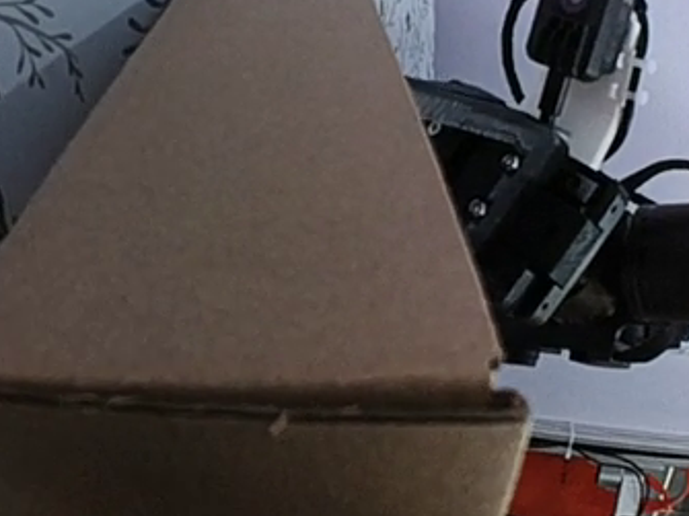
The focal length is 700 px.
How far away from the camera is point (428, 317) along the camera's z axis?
6.2 centimetres

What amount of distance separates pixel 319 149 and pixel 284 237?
0.02m

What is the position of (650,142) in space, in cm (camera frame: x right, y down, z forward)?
(32.9, -11.2, 69.5)

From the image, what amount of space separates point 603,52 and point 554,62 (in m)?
0.02

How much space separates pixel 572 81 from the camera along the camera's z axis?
27.3cm

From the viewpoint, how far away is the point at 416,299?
6.5 cm

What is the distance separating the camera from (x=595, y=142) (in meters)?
0.28

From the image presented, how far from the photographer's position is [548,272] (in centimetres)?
25.7

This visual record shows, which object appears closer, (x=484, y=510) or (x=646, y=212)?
(x=484, y=510)

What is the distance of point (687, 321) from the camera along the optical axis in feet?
0.98

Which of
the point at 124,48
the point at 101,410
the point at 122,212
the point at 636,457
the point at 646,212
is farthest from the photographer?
the point at 636,457

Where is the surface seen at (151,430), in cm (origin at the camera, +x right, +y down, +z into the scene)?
(-1.6, 1.5, 5.6)

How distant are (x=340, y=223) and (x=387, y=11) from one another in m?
0.43

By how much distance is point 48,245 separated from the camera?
0.07 m

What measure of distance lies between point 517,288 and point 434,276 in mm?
201

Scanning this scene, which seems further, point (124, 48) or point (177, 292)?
point (124, 48)

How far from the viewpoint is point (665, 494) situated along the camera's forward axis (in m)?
0.82

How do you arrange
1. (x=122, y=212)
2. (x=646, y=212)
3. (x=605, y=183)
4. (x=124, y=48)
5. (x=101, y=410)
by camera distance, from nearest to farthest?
(x=101, y=410), (x=122, y=212), (x=124, y=48), (x=605, y=183), (x=646, y=212)

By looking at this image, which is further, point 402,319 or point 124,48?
point 124,48

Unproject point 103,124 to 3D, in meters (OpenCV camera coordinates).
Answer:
(-0.035, -0.019, 0.096)

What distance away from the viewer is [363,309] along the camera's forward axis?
0.208 feet

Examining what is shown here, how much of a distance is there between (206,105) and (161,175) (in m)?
0.02

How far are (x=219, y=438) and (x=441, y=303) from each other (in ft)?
0.08
